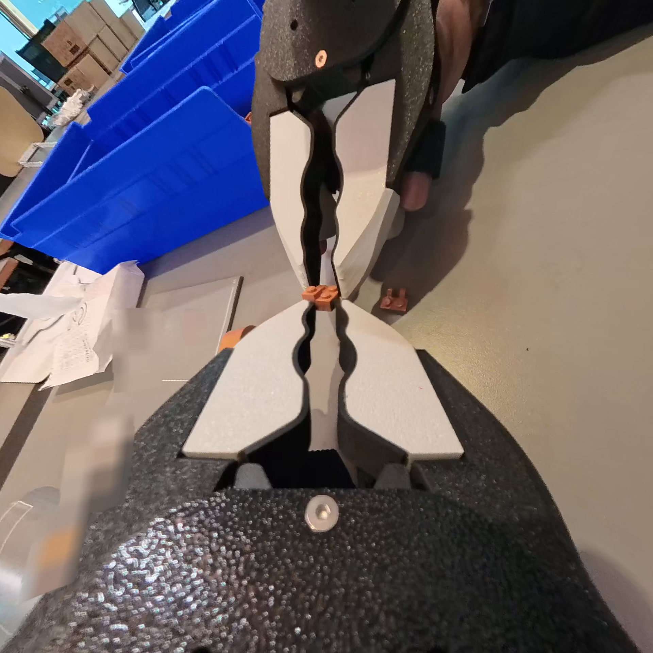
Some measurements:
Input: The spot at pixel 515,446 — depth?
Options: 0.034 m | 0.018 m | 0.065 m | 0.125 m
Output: 0.065 m
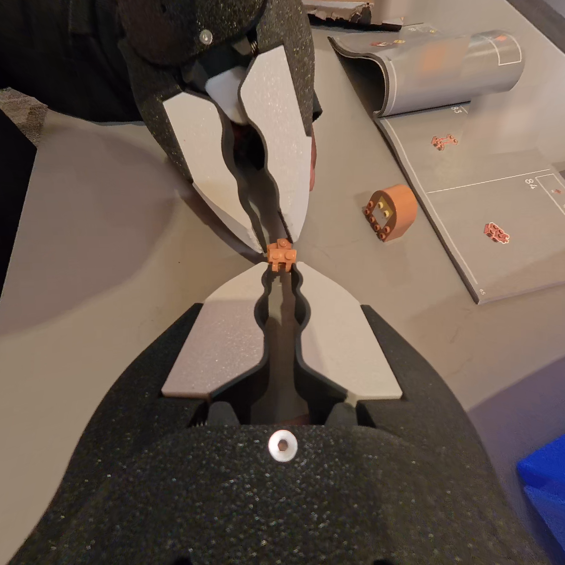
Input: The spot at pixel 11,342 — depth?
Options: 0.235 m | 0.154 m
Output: 0.154 m
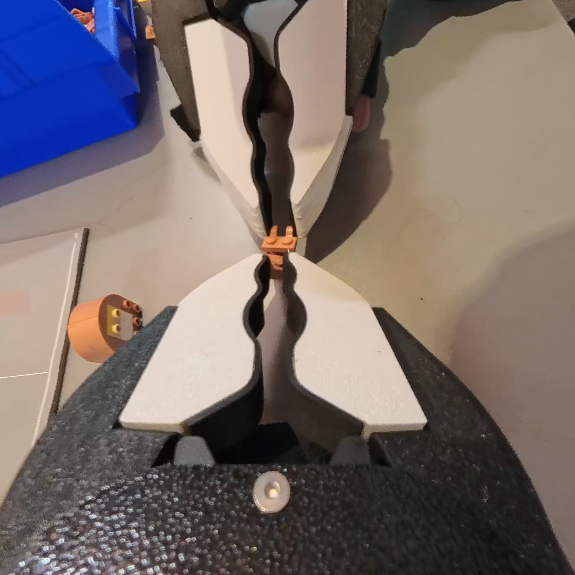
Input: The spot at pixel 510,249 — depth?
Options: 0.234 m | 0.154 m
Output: 0.154 m
